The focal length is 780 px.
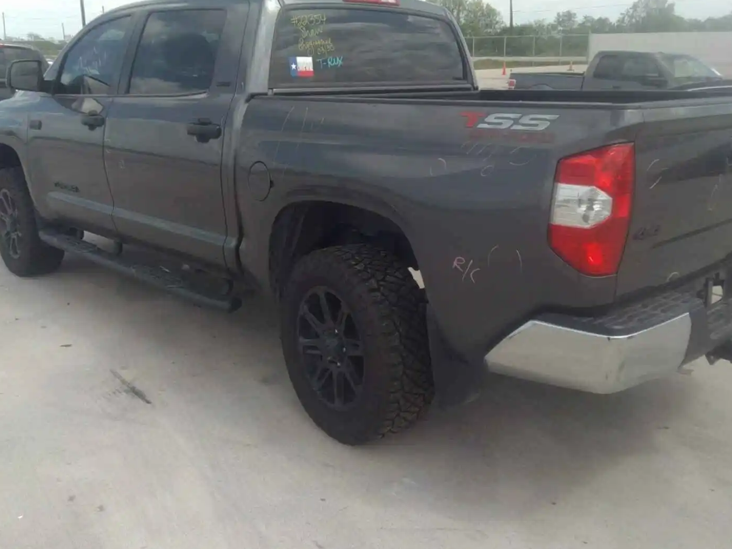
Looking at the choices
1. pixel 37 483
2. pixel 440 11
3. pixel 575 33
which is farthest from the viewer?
pixel 575 33

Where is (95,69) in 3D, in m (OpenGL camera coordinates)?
(-1.70, 1.29, -4.81)

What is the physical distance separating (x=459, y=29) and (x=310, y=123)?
2297 mm

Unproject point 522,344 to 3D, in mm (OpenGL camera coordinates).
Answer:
(532, -235, -2648)

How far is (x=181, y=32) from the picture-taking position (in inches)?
164

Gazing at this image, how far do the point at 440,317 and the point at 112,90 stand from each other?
9.03ft

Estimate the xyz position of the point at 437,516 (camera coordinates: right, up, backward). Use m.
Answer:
(0.27, -0.92, -2.98)

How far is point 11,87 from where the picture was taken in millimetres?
5362

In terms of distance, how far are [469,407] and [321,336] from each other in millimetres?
930

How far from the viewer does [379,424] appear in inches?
126

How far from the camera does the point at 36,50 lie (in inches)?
469

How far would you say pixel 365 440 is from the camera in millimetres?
3310

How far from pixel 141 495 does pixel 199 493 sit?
23cm

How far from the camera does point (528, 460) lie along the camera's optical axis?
3.38 m

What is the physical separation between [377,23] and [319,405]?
2155 millimetres

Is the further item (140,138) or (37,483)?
(140,138)

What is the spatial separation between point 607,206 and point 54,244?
4.11 m

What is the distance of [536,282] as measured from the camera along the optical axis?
258 cm

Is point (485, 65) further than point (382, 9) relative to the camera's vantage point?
Yes

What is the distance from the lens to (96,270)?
20.4ft

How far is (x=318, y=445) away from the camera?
138 inches

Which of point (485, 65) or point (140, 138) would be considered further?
point (485, 65)

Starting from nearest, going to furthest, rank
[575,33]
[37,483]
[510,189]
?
[510,189] < [37,483] < [575,33]
